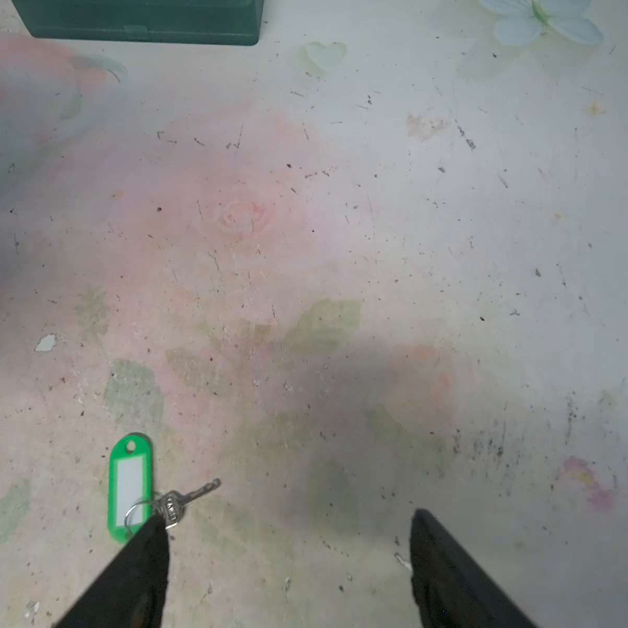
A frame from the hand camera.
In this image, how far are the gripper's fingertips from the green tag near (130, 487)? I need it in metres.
0.123
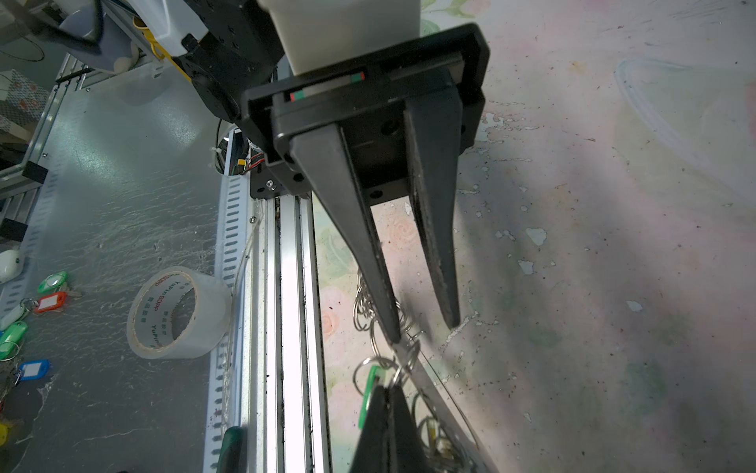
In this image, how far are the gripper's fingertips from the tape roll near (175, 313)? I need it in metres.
0.355
